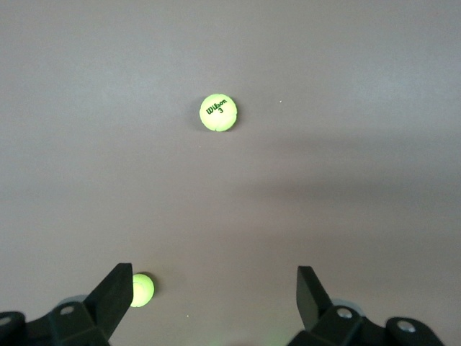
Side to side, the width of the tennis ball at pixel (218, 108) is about 66 millimetres.
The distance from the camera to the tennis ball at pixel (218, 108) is 491 millimetres.
